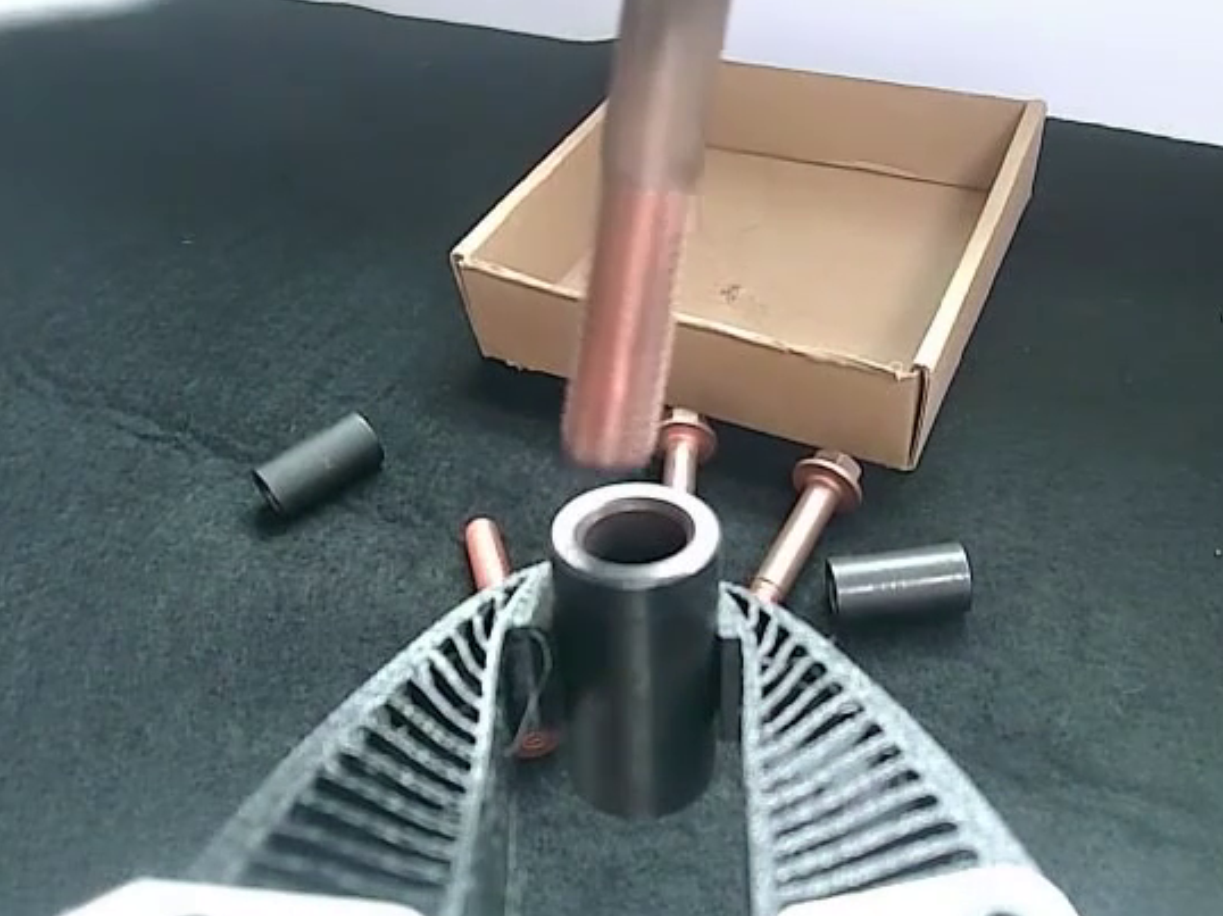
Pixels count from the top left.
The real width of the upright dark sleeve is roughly 2.0cm.
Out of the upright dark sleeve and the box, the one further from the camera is the box.
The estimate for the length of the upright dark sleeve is 4.1cm.
